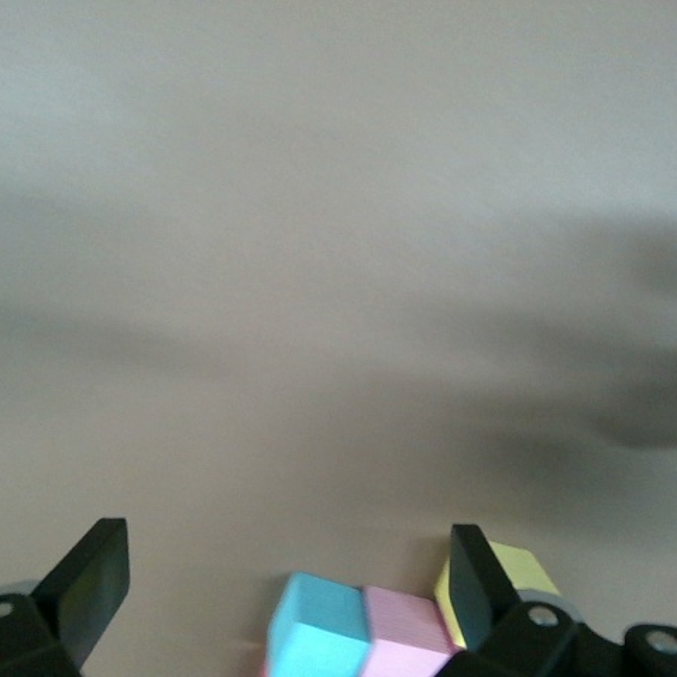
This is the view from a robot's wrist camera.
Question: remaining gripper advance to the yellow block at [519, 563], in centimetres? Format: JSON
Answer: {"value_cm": 25.6}

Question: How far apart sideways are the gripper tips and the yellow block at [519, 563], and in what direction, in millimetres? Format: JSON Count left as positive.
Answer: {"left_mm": -165}

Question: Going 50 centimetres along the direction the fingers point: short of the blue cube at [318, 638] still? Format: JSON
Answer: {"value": false}

